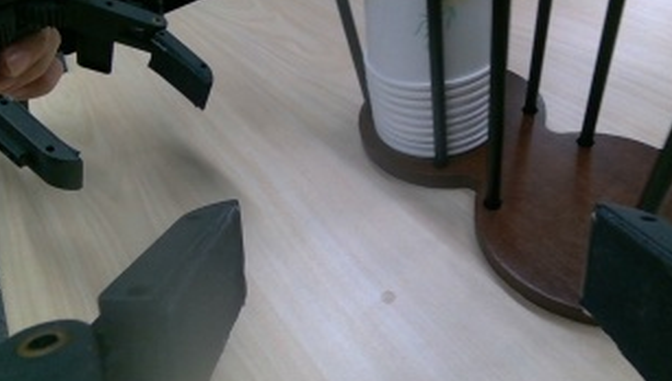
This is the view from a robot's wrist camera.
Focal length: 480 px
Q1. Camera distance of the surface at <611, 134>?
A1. ~9.2 inches

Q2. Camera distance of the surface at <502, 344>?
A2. ~7.2 inches

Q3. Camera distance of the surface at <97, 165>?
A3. ~12.8 inches

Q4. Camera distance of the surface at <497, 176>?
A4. ~8.0 inches

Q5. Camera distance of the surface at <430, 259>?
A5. ~8.6 inches

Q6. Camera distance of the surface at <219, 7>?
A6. ~18.8 inches

